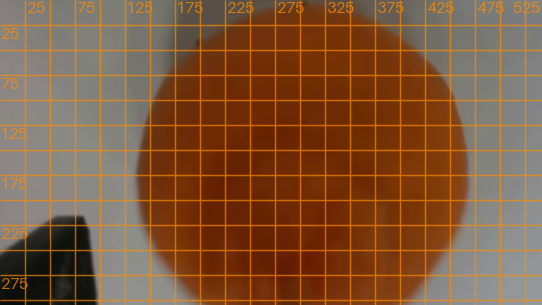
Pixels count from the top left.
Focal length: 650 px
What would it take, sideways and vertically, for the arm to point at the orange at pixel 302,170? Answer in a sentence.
That's 0.7 centimetres left and 0.6 centimetres up.
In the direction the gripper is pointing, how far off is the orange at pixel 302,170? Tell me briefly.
2.4 centimetres from the fingertips.
